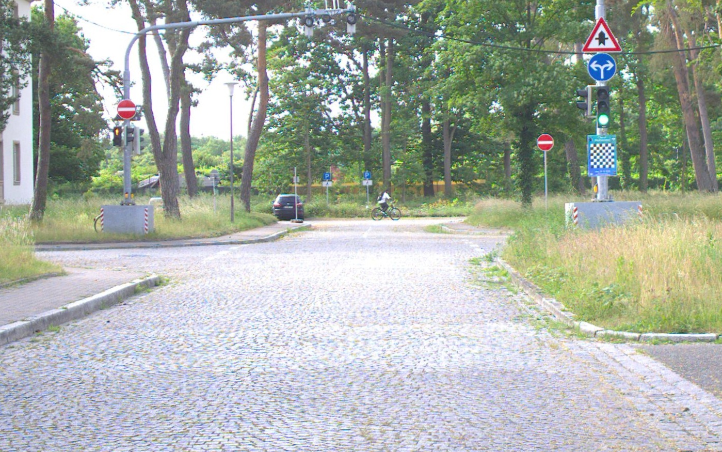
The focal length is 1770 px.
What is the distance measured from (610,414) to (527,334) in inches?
250

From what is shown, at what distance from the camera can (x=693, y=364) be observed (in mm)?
15221

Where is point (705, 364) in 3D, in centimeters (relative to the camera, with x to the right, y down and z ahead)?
(296, 118, 1513)

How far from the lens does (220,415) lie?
38.4 feet

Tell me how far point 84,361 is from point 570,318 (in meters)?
7.46

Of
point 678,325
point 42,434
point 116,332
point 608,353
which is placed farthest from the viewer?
point 116,332

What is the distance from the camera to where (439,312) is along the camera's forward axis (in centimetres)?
2119

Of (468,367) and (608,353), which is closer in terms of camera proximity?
(468,367)

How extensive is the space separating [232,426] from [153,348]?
6.06m

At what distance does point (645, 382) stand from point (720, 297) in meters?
4.67

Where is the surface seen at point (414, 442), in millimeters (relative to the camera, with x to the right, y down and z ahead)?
(316, 1267, 10401)

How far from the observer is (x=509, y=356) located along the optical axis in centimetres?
1565

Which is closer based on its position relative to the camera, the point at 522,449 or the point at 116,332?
the point at 522,449

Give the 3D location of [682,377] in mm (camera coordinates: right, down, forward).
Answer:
(2630, 1231, 14450)

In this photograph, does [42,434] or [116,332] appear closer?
[42,434]

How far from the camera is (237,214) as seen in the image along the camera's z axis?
212 ft

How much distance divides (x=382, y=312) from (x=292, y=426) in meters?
9.98

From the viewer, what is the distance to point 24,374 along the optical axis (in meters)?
15.0

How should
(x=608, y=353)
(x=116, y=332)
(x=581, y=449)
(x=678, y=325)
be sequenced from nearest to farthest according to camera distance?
(x=581, y=449), (x=608, y=353), (x=678, y=325), (x=116, y=332)

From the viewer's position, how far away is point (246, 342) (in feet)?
56.6

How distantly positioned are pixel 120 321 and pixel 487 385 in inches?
354

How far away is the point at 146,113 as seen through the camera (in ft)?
178

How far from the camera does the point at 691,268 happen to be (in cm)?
2110
